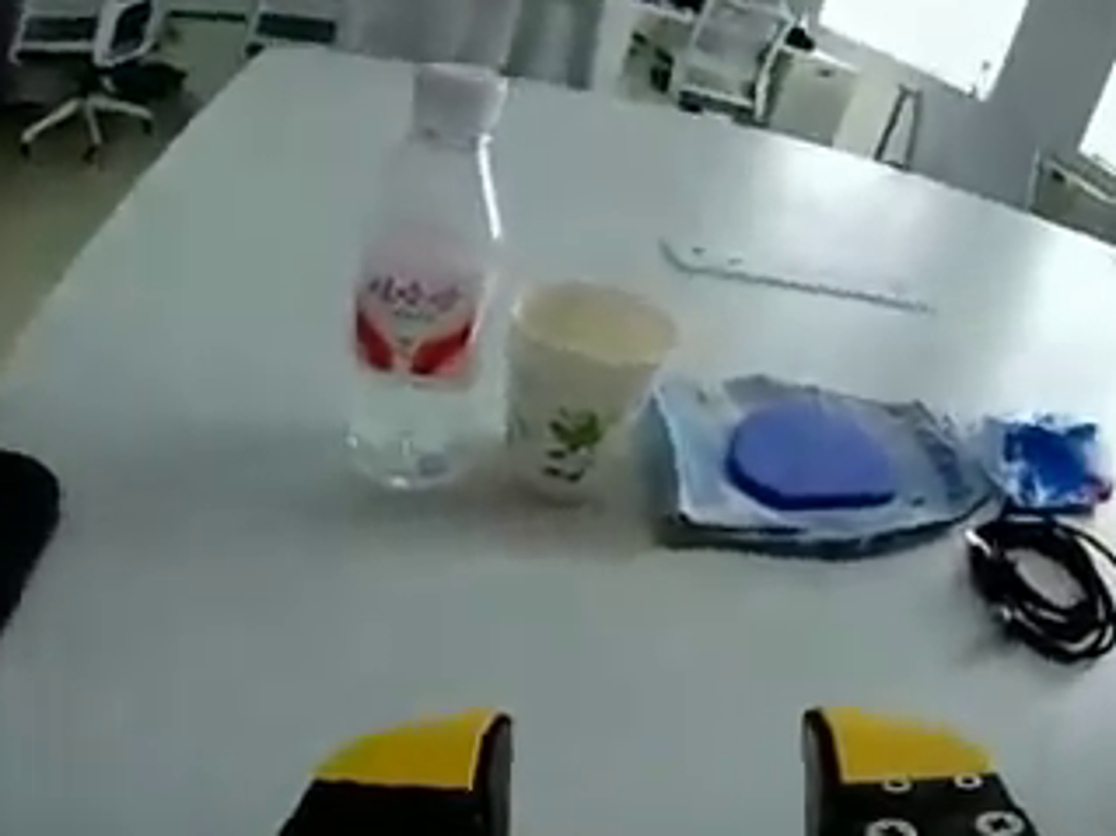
In the real world, how wide is the paper cup at <582, 386> (cm)?
5.7
Need to know how long the paper cup at <582, 386> is before moving on. Give it in cm.
9.4
Which lies at the greater depth: the small blue packet at <1044, 463> or the paper cup at <582, 386>?
small blue packet
i need the depth for the thin white strip at <799, 271>
Give it in cm.
67.0
